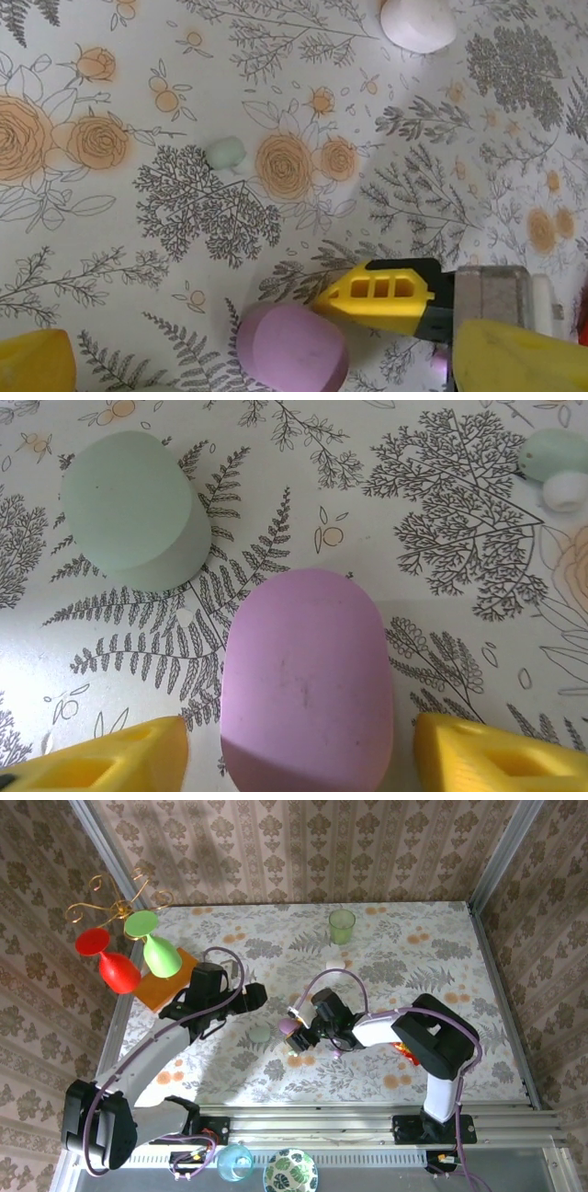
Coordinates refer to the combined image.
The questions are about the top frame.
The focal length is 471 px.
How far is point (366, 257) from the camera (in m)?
0.295
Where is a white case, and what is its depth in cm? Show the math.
Position in the image: (417, 17)
Edges: (390, 40), (444, 3)
Span in pixels = sqrt((444 - 390)^2 + (40 - 3)^2) = 65 px
Physical span: about 4.8 cm
Distance from the camera = focal length * physical span / span in pixels = 471 * 4.8 / 65 = 34.8 cm
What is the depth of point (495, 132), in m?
0.392
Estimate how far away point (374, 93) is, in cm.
32.7
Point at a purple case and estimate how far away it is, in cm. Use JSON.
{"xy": [293, 351], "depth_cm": 22.5}
